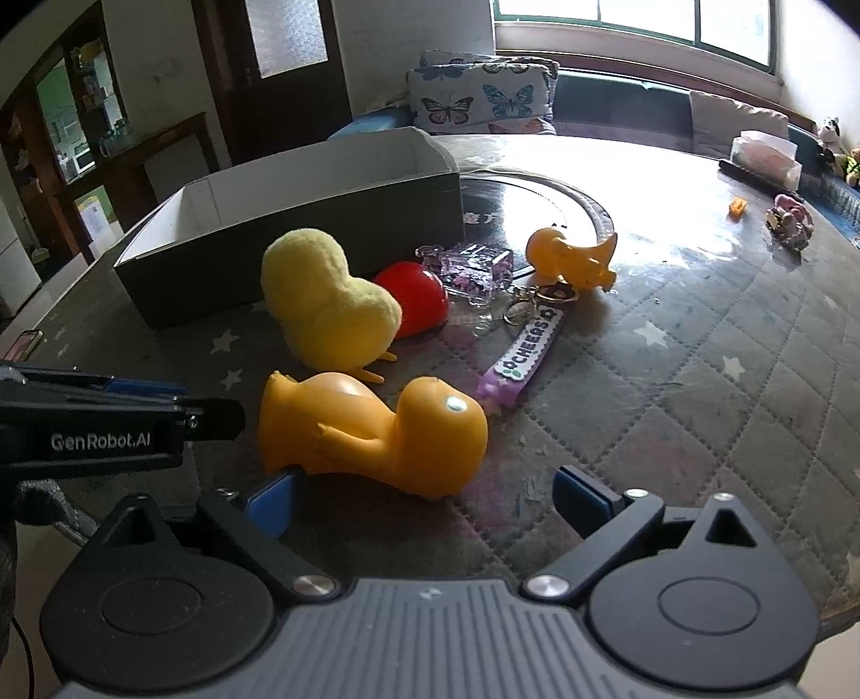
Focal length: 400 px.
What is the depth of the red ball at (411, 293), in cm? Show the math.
Real span ≈ 4.9 cm
Opposite edges: (399, 261), (427, 331)
Span in pixels = sqrt((427 - 399)^2 + (331 - 261)^2) = 75 px
Depth = focal length * real span / span in pixels = 400 * 4.9 / 75 = 26.1 cm
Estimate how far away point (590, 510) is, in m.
0.105
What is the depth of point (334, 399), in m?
0.141
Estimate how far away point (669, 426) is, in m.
0.179
